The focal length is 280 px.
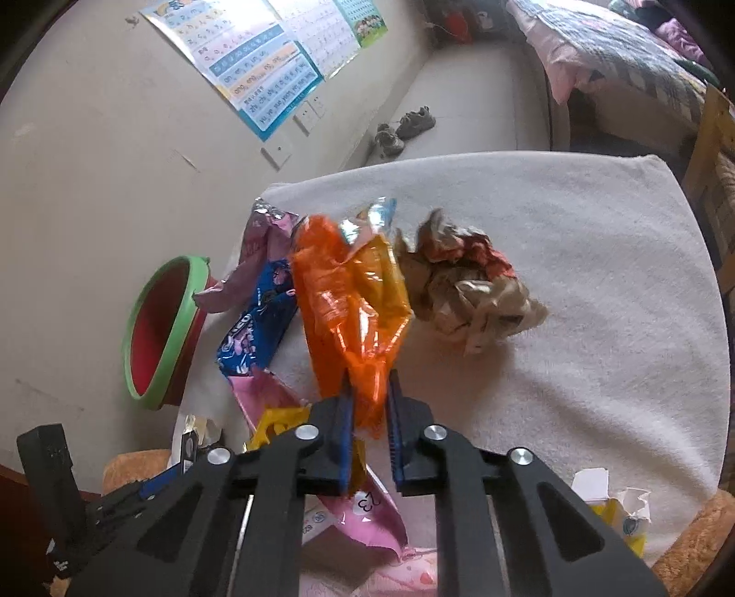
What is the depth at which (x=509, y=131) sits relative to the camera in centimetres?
81.2

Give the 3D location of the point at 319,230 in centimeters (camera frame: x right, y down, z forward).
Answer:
(-2.4, -3.8, 13.2)

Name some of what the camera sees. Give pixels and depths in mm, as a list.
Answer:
- crumpled brown paper wad [469,294]: 143 mm
- crinkled orange plastic wrapper [354,312]: 119 mm

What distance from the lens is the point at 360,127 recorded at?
0.982 m

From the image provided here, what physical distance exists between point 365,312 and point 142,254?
583 mm

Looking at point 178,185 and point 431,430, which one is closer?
point 431,430

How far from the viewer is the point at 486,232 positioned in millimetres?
204

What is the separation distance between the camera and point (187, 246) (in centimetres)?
53.5

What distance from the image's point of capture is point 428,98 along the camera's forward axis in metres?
1.101

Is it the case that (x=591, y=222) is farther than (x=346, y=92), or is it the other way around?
(x=346, y=92)

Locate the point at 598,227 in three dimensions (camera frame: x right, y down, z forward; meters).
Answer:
(0.183, -0.066, 0.162)

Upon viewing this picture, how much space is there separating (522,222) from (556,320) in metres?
0.085

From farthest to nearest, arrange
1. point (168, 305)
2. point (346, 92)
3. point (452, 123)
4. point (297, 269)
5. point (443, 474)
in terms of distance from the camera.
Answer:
point (452, 123) → point (346, 92) → point (168, 305) → point (297, 269) → point (443, 474)

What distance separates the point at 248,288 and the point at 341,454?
232 millimetres

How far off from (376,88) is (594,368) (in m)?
1.372

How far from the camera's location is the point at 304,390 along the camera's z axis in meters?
0.215

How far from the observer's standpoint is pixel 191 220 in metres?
0.530

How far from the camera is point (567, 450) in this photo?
123mm
